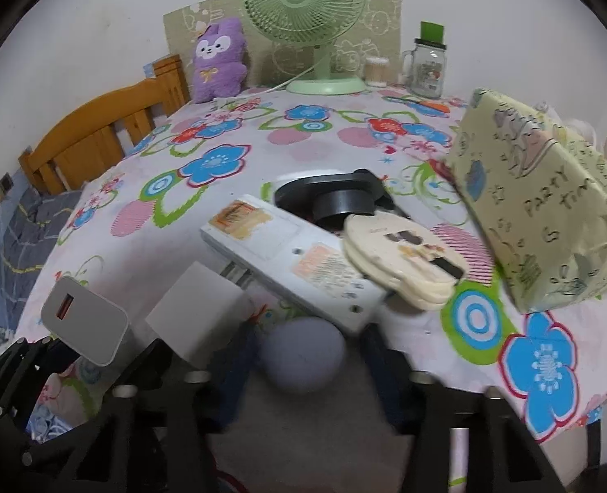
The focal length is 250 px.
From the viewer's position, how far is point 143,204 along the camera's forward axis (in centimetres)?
22.2

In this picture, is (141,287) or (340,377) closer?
(340,377)

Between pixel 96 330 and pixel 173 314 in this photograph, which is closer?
pixel 96 330

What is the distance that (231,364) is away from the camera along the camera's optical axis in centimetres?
7.9

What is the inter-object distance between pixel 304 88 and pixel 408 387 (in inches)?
20.48

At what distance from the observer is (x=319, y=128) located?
30.0 centimetres

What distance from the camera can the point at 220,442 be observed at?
0.288 ft

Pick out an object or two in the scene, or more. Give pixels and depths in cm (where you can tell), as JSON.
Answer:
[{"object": "yellow box", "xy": [549, 213]}, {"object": "flowered worktop", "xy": [238, 156], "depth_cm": 26.1}, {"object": "cream comb", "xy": [398, 263], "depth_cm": 11.4}, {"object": "white power strip", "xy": [294, 254], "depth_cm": 13.6}]

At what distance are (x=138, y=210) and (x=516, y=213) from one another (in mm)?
318

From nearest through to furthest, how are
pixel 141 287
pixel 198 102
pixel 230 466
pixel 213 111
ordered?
pixel 230 466, pixel 141 287, pixel 213 111, pixel 198 102

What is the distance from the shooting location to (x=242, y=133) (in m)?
0.311

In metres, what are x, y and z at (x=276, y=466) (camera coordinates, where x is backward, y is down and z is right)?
(-0.080, 0.098, -0.013)

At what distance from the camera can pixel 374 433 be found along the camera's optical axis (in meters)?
0.088

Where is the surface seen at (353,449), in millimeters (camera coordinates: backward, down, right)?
(-84, 90, 22)

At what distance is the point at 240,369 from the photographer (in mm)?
83

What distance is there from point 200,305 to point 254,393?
0.050 meters

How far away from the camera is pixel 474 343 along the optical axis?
110 millimetres

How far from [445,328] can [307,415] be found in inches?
3.42
